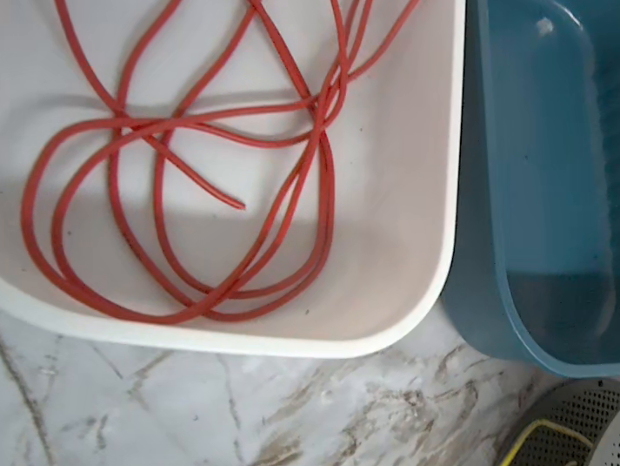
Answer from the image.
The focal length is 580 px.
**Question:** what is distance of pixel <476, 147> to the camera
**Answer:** around 10.1 inches

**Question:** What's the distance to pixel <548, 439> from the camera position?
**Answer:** around 11.8 inches

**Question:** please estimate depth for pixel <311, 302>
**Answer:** around 10.7 inches

